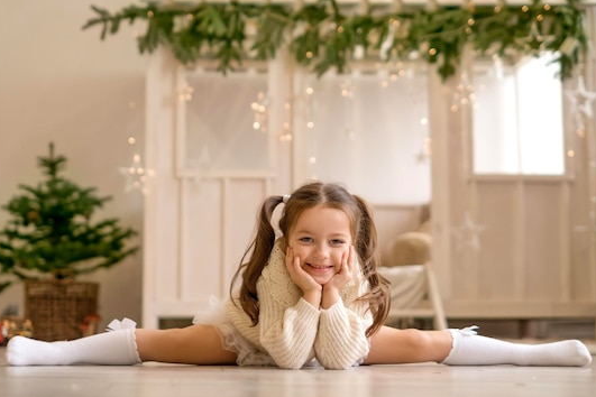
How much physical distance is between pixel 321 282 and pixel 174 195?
244 centimetres

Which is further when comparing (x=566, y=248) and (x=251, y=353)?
(x=566, y=248)

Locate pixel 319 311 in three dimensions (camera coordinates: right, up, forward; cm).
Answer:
(5, -25, 211)

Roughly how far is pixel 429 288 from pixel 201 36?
62.9 inches

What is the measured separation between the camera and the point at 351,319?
2.16m

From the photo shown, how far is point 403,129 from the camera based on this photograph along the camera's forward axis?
4.70 meters

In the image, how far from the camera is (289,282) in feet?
7.28

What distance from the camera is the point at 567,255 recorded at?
4568mm

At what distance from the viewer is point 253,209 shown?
452 cm

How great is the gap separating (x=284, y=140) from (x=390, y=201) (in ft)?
2.05

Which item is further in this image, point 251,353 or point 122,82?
point 122,82

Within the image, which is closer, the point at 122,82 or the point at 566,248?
the point at 566,248

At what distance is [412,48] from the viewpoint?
4504mm

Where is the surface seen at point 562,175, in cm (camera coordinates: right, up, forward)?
(128, 11, 461)

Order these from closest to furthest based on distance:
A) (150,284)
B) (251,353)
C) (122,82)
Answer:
(251,353), (150,284), (122,82)

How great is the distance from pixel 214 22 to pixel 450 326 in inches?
74.2

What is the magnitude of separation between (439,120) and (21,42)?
261cm

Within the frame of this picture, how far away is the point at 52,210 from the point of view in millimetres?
4666

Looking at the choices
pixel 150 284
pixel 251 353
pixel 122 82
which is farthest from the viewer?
pixel 122 82

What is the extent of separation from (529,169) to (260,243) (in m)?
2.61

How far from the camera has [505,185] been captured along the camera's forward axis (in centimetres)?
460

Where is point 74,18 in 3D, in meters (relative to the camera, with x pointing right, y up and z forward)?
(-1.34, 1.08, 5.67)

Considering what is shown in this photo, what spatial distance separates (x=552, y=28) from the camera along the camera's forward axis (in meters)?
4.55
